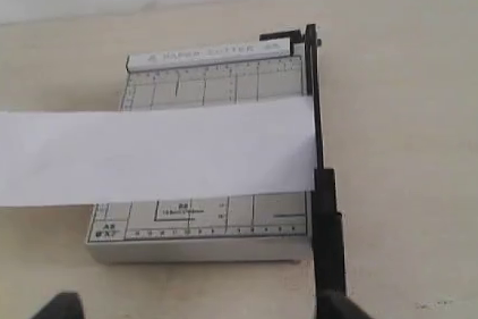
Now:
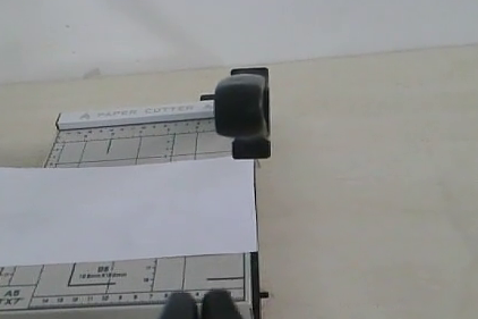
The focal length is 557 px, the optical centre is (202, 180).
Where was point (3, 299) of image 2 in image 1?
[103, 231]
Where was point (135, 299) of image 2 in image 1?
[212, 232]
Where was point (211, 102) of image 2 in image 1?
[270, 43]
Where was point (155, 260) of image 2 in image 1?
[227, 198]
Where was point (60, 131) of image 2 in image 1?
[130, 73]
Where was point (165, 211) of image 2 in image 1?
[233, 153]
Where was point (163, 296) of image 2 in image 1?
[237, 231]
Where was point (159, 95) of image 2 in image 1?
[216, 28]
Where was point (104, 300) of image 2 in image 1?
[187, 233]
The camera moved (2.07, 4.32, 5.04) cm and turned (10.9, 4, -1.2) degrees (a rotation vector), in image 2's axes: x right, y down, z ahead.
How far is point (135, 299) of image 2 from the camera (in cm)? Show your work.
Same point in image 1: (212, 232)
Lens distortion: small
With the camera's turn undone = (212, 232) rotated by (-10.9, -4, 1.2) degrees = (170, 342)
Disparity in y = 342 - 299 = 43 px
Pixels from centre = 342 - 180 = 162 px
Depth = (focal length * move down - pixels from centre * move ahead) / disparity = (557 * 4.32 - 162 * 5.04) / 43 = (2406.24 - 816.48) / 43 = 1589.76 / 43 = 37.0 cm
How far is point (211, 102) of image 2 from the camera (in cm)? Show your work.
Same point in image 1: (270, 43)
Lens distortion: small
With the camera's turn undone = (270, 43) rotated by (-10.9, -4, 1.2) degrees = (231, 153)
Disparity in y = 153 - 102 = 51 px
Pixels from centre = 153 - 180 = -27 px
Depth = (focal length * move down - pixels from centre * move ahead) / disparity = (557 * 4.32 - (-27) * 5.04) / 51 = (2406.24 - (-136.08)) / 51 = 2542.32 / 51 = 49.8 cm
